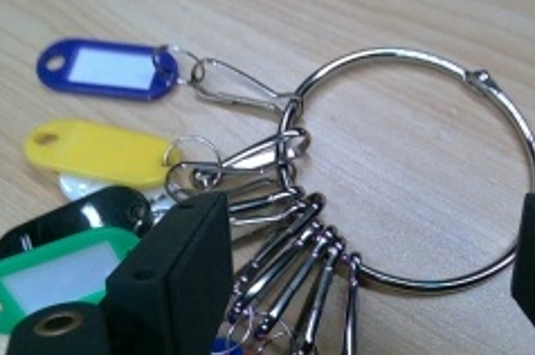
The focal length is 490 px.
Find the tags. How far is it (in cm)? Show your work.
Location: (100, 66)
Opposite edges: (37, 61), (175, 77)
Size in pixels = √((175 − 37)² + (77 − 61)²) = 139 px
Real size ≈ 4.7 cm
Depth = focal length × real size / size in pixels = 490 × 4.7 / 139 = 16.6 cm
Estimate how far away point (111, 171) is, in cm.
14.3
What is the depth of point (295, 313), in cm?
13.8
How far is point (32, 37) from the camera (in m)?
0.169
